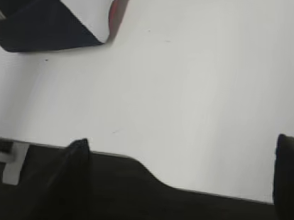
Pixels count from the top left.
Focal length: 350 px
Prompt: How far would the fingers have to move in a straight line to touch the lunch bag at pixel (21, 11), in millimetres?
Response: Around 308 mm.

